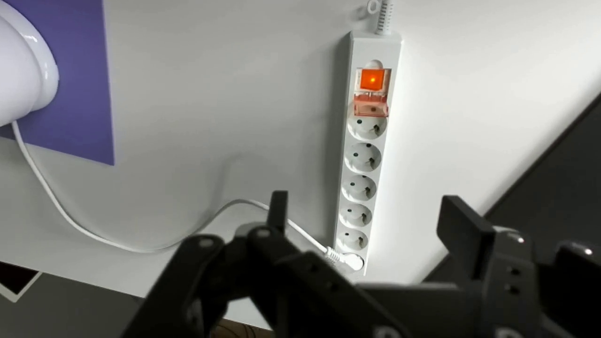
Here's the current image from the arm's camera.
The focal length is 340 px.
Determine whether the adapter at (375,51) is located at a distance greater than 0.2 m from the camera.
yes
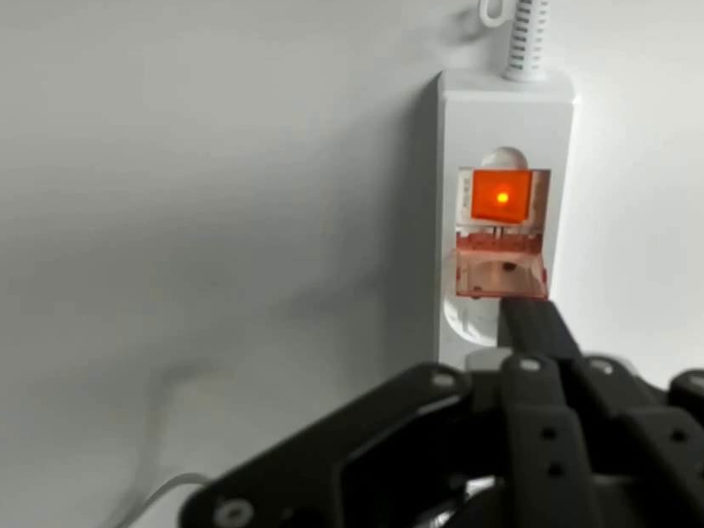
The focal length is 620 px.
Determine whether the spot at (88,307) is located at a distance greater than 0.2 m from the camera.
yes
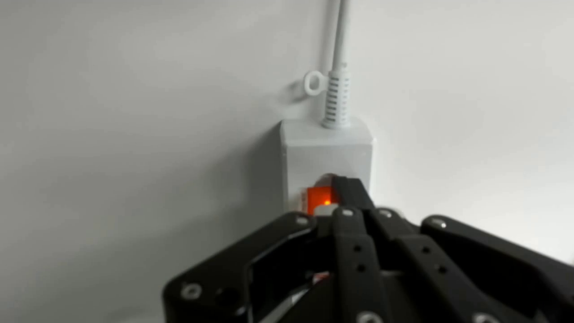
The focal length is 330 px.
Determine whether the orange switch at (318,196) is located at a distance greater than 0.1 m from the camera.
yes
